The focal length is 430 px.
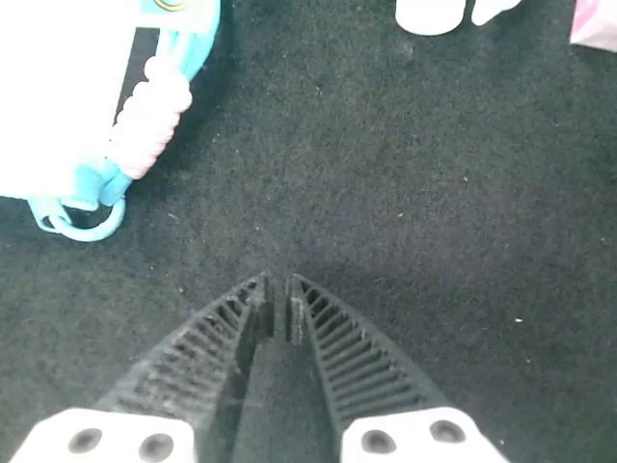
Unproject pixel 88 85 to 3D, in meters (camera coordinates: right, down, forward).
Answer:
(-0.078, -0.051, 0.151)

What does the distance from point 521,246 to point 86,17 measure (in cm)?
16.9

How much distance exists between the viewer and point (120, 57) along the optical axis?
15.3cm

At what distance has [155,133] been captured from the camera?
0.149 m

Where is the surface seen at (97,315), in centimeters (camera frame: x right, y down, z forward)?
(-7.8, 3.0, 15.6)

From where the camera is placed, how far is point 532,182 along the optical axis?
15.1 centimetres

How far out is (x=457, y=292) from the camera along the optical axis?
5.87 inches

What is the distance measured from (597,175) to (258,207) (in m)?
0.118

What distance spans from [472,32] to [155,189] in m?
0.127

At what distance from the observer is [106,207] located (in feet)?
0.524

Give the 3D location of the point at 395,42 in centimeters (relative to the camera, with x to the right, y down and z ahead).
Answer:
(2.9, -6.9, 15.8)

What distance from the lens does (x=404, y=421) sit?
8.0cm

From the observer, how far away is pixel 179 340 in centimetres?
9.9

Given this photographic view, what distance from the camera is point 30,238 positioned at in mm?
159

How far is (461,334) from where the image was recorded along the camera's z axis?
0.148 meters

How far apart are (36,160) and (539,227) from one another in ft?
0.562

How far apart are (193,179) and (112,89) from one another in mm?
41

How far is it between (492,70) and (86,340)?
17.3 cm
